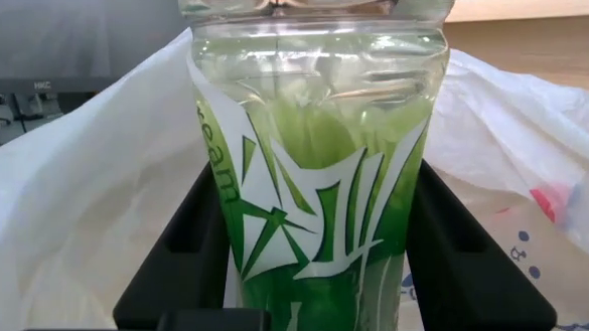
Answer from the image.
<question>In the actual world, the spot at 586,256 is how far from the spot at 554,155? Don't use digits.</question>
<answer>six centimetres</answer>
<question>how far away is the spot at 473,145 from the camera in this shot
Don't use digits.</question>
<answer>twenty-one centimetres</answer>
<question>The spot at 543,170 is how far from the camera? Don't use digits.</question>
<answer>twenty centimetres</answer>
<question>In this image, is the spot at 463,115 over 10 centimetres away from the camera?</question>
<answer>yes</answer>
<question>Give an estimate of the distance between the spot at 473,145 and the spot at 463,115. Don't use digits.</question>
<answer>two centimetres</answer>
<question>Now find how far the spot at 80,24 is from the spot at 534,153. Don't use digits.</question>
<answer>forty-three centimetres</answer>
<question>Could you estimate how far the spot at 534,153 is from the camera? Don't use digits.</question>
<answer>twenty centimetres</answer>
